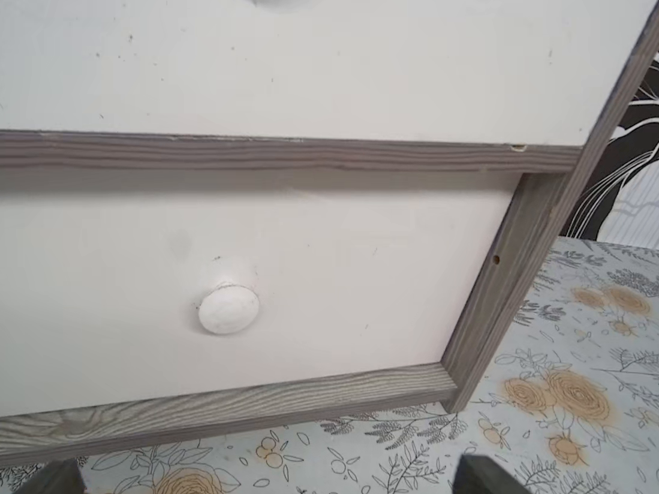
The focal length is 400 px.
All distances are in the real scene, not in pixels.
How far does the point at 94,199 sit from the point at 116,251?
0.076 feet

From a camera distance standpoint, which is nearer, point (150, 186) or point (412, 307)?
point (150, 186)

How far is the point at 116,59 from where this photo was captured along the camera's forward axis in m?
0.10

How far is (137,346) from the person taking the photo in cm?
18.2

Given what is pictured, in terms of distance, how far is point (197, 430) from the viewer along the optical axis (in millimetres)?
207

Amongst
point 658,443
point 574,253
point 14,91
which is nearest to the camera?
point 14,91

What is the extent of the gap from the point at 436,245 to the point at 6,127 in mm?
181

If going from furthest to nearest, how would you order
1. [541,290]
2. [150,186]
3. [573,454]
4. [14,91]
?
[541,290]
[573,454]
[150,186]
[14,91]

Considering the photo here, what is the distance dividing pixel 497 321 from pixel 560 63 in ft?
0.43

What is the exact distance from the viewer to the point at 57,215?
5.27 inches

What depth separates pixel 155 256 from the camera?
15.8 cm

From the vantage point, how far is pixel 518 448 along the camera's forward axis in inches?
10.99

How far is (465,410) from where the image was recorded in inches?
11.44

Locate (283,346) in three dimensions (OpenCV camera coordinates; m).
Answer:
(-0.026, 0.050, 0.215)

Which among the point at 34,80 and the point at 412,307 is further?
the point at 412,307

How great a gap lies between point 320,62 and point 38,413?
20.4cm

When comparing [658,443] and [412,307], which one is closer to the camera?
[412,307]

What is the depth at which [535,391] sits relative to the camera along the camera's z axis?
32.4 cm

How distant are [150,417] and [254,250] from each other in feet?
0.35

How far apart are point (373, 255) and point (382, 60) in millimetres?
89

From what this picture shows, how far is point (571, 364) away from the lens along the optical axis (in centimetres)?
36.0

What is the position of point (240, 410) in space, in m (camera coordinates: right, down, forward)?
(-0.050, 0.084, 0.219)

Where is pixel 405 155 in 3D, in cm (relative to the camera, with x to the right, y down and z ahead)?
(2.6, -3.0, 15.0)
